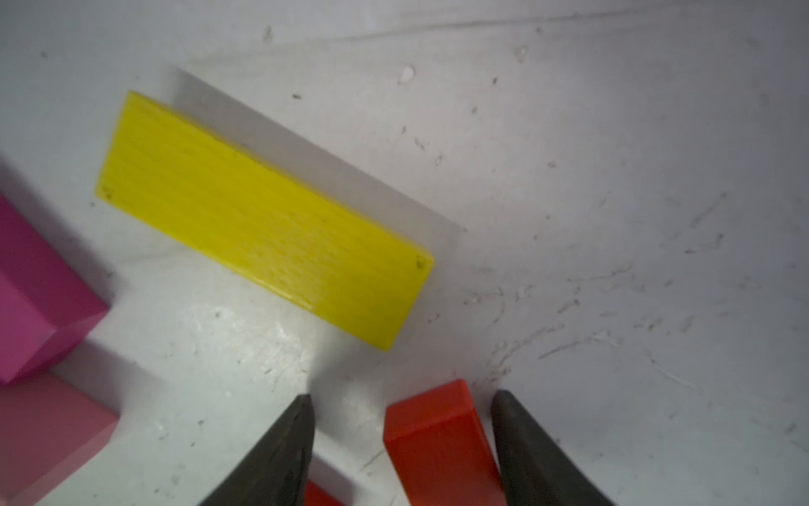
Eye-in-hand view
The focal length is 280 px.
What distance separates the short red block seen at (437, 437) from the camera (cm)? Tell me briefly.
About 8.5 centimeters from the camera.

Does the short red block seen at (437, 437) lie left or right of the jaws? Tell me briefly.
Confirmed: right.

